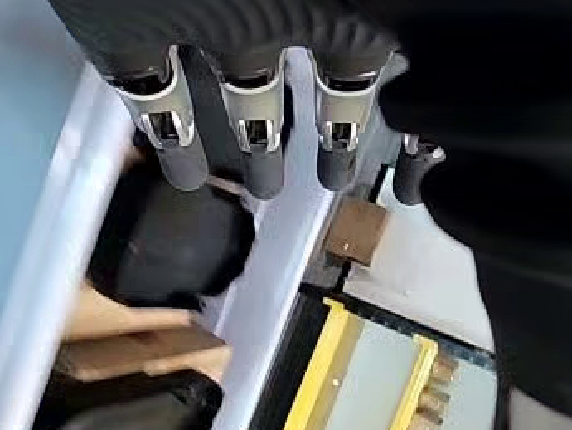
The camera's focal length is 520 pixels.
**Question:** Give me the difference in range between pixel (68, 127) and pixel (118, 10), the first being farther.
[A] 15.8cm [B] 8.3cm
**Answer:** [A] 15.8cm

**Question:** Give me the difference in range between pixel (135, 85) and pixel (393, 112), the first being farther.
[A] 5.4cm [B] 0.9cm [C] 2.9cm [D] 1.6cm
**Answer:** [A] 5.4cm

**Question:** Give me the difference in range between pixel (145, 399) and pixel (88, 160), the first being farther.
[A] 42.2cm [B] 15.2cm [C] 25.3cm
**Answer:** [B] 15.2cm

**Question:** How far do you reckon pixel (145, 399) is from pixel (118, 10)?
[A] 64.1cm [B] 190.2cm [C] 37.2cm [D] 110.4cm
**Answer:** [C] 37.2cm

**Question:** Can you measure pixel (393, 112) to pixel (68, 127)?
[A] 21.6cm [B] 12.0cm [C] 38.8cm
**Answer:** [A] 21.6cm

